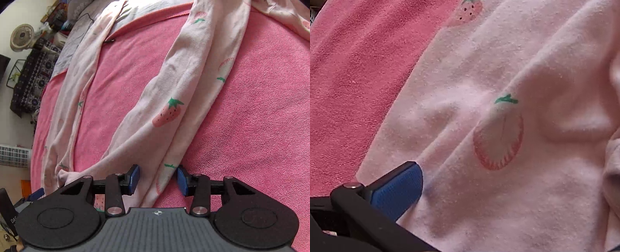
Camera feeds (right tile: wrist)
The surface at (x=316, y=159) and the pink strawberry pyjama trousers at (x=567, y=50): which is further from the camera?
The surface at (x=316, y=159).
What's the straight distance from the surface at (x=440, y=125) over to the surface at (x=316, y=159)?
4.4 inches.
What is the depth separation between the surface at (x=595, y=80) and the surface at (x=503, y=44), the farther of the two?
1.5 inches.
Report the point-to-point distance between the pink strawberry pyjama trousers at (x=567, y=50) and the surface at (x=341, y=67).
6.8 inches.
